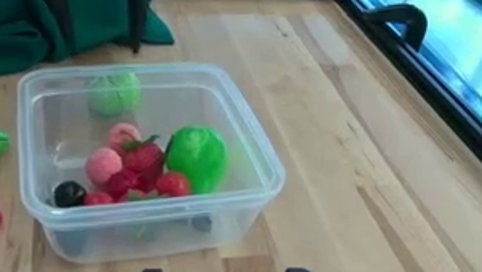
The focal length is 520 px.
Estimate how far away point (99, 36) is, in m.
0.572
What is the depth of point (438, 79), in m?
0.564
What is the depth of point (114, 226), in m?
0.325
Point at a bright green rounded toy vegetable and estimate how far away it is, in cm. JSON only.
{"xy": [195, 152], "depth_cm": 38.2}
